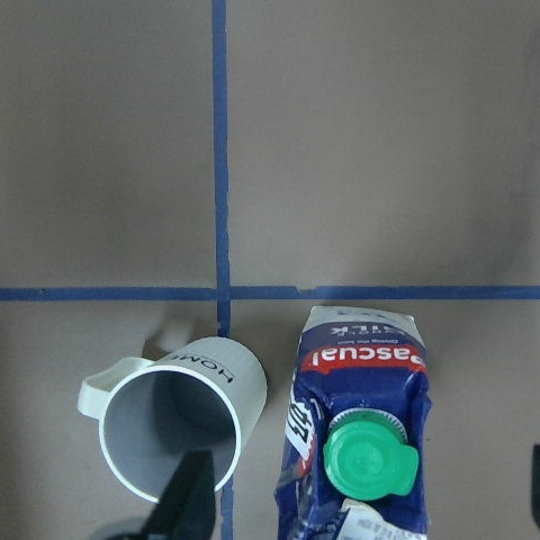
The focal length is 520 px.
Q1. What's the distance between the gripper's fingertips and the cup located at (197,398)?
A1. Measured at the fingertips, my distance to the cup located at (197,398) is 26.0 cm.

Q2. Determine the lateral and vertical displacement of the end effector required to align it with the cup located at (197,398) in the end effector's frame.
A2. To line the gripper up with the cup located at (197,398) in its own frame, it should move 11.3 cm left and 6.0 cm down.

